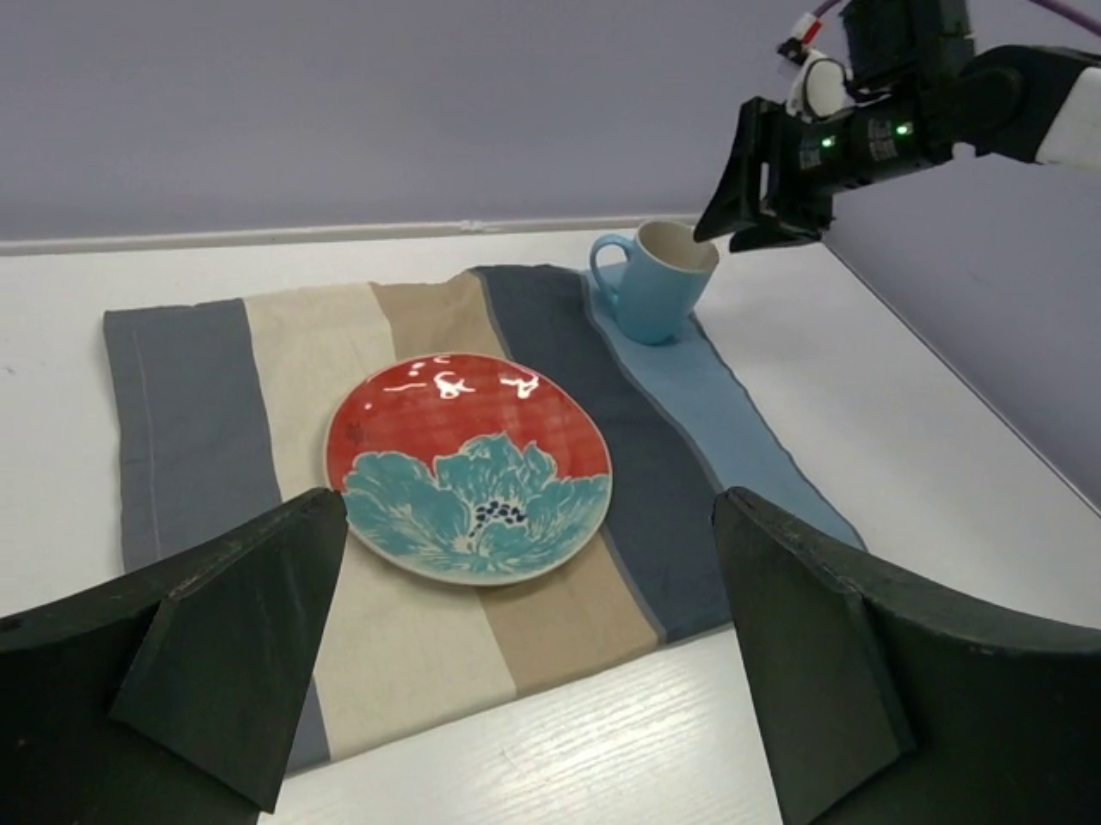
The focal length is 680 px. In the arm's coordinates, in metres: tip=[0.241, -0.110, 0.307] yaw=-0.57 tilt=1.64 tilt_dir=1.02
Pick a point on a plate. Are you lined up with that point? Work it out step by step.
Plate: pixel (472, 471)
Where the gripper would land if it went straight down: (416, 819)
Error right in the picture ≈ 0.009 m
Error up in the picture ≈ 0.238 m
Picture right, in the arm's axes = (cos(yaw), sin(yaw)) = (cos(-0.57), sin(-0.57)) = (0.842, -0.540)
Picture up, in the arm's axes = (-sin(yaw), cos(yaw)) = (0.540, 0.842)
Move = error right × picture right + error up × picture up = 0.009 × (0.842, -0.540) + 0.238 × (0.540, 0.842) = (0.136, 0.196) m
Target = tip + move = (0.241, -0.110) + (0.136, 0.196) = (0.377, 0.086) m
Distance to move = √(0.136² + 0.196²) = 0.239 m
Lined up (within 0.02 m)? 0.239 ≥ 0.02, so no
